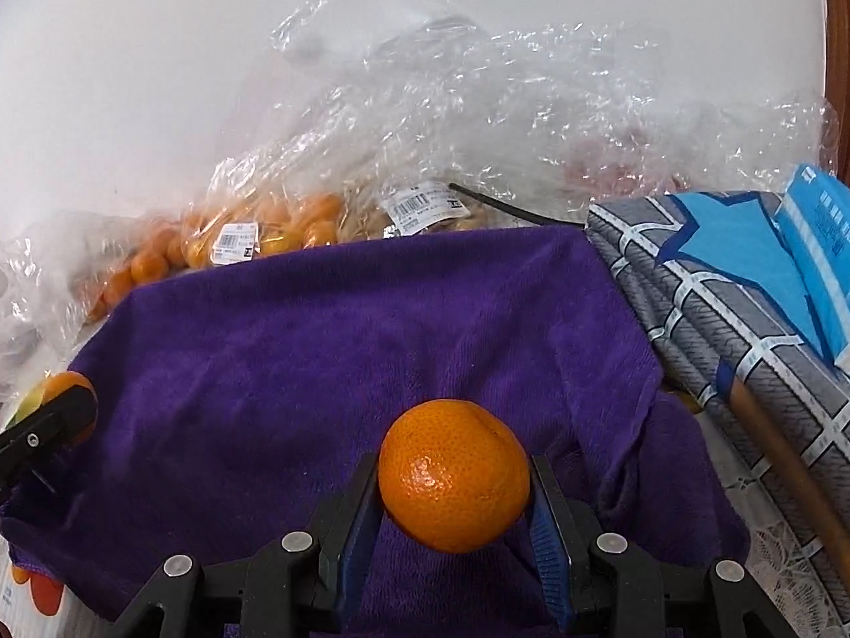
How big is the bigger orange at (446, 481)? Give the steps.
Real size ≈ 3.8 cm
Edges: (407, 534), (495, 417)
Size in the image = sqrt((495 - 407)^2 + (534 - 417)^2) = 146 px
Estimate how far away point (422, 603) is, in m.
0.11
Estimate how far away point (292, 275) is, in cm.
23.3
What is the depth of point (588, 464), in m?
0.14
